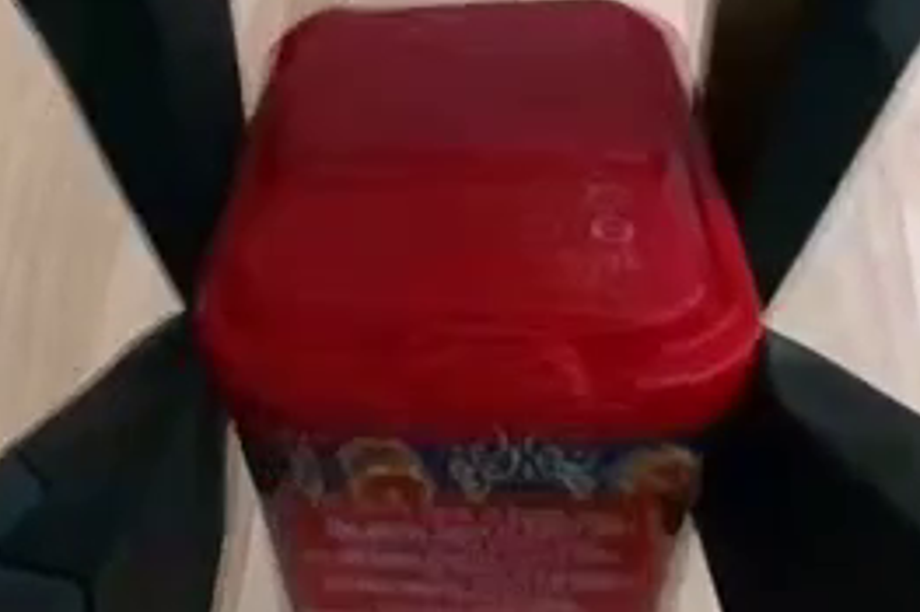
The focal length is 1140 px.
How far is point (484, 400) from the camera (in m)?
0.089
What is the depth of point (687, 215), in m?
0.094
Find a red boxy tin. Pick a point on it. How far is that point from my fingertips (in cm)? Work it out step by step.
Where the fingertips would meet: at (469, 358), depth: about 10.9 cm
Red boxy tin: at (480, 299), depth: about 9.0 cm
Ahead = object depth - fingertip depth = 9.0 - 10.9 = -1.9 cm
Right of the fingertips: about -0.1 cm
Down from the fingertips: about -0.8 cm
Straight-line distance = sqrt(ahead^2 + right^2 + down^2) = sqrt((-1.9)^2 + (-0.1)^2 + (-0.8)^2) = 2.1 cm
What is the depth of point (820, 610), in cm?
7.7
